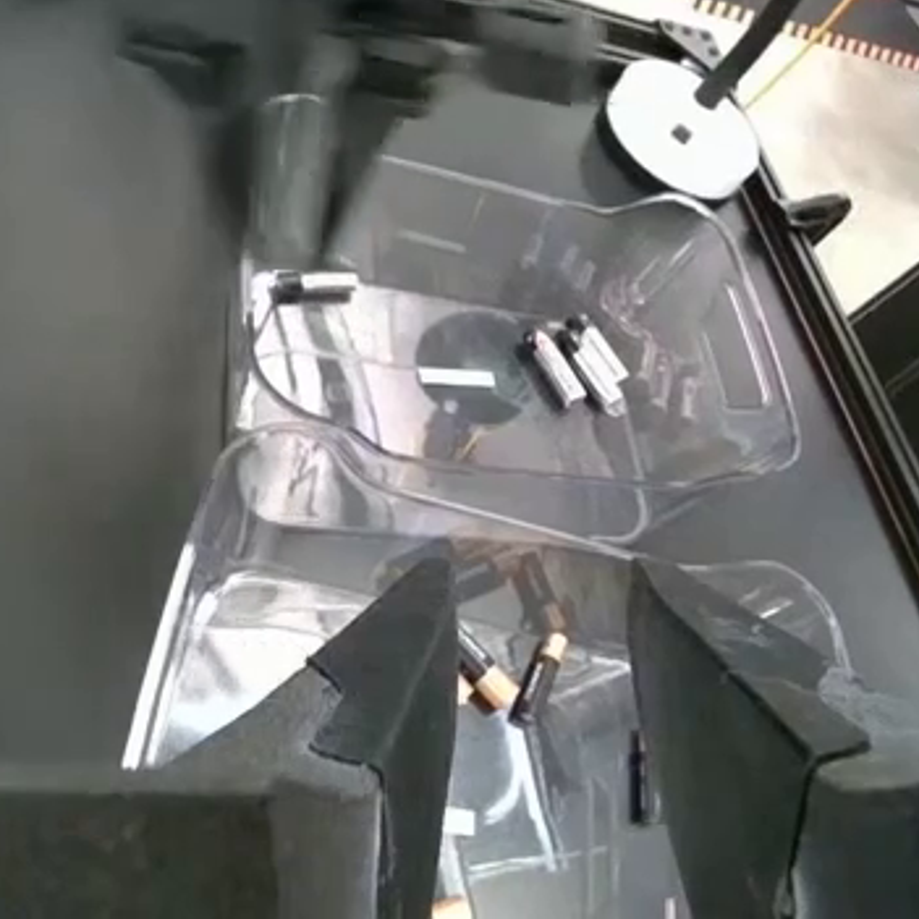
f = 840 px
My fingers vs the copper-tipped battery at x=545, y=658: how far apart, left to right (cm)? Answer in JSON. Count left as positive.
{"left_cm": -2.8}

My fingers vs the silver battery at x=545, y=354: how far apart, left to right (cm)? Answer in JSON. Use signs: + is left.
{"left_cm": -3.8}

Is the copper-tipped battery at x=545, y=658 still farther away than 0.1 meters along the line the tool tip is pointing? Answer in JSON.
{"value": true}

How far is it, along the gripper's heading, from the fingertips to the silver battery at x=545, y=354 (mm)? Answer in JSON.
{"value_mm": 371}

